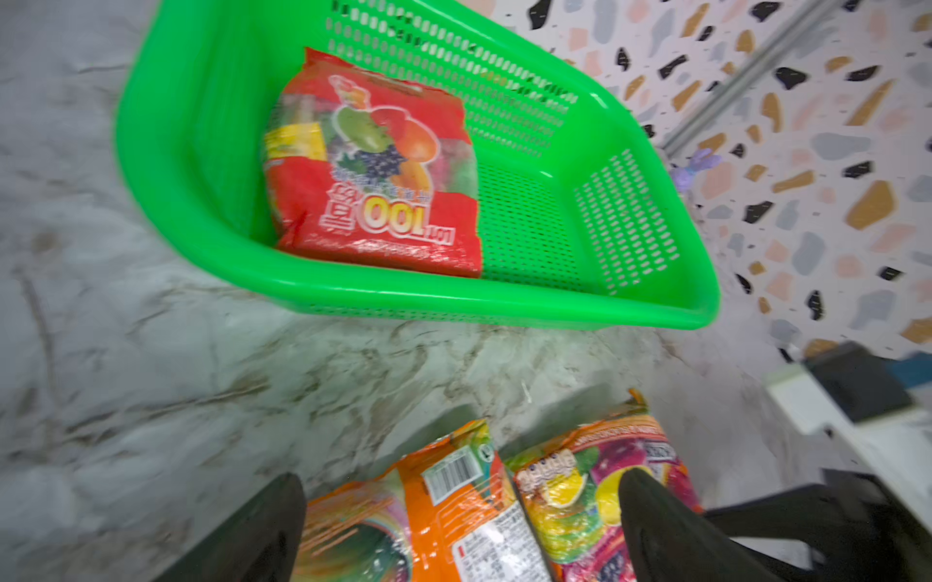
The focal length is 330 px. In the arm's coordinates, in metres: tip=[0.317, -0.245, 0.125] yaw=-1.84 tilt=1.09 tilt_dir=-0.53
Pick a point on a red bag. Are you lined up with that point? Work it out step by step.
Red bag: at (370, 156)
Going straight down, the gripper lands at: (381, 501)
Gap right in the picture ≈ -0.041 m
Gap up in the picture ≈ 0.174 m
Picture right, in the arm's axes = (cos(yaw), sin(yaw)) = (cos(-1.84), sin(-1.84)) = (-0.266, -0.964)
Picture up, in the arm's axes = (-sin(yaw), cos(yaw)) = (0.964, -0.266)
Move = gap right × picture right + gap up × picture up = -0.041 × (-0.266, -0.964) + 0.174 × (0.964, -0.266) = (0.179, -0.007) m
Target = tip + move = (0.317, -0.245) + (0.179, -0.007) = (0.496, -0.252) m
Distance to move = √(0.179² + (-0.007)²) = 0.179 m
Lined up (within 0.02 m)? 0.179 ≥ 0.02, so no
